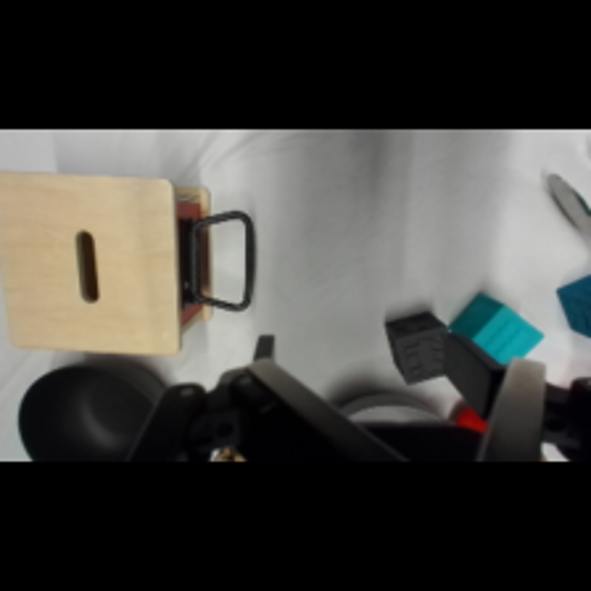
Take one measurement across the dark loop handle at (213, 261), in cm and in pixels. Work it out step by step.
Physical size ≈ 6.3 cm
Edges: (191, 261), (254, 261)
Apparent size = 254 - 191 = 63 px
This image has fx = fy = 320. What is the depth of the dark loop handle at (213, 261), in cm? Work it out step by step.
Distance from the camera = focal length · physical size / apparent size = 320 · 6.3 / 63 = 32.0 cm
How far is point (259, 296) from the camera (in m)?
0.386
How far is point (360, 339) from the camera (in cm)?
39.3
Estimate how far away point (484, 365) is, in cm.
11.4
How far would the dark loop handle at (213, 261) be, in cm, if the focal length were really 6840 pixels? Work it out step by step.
Distance from the camera = focal length · physical size / apparent size = 6840 · 6.3 / 63 = 684.0 cm
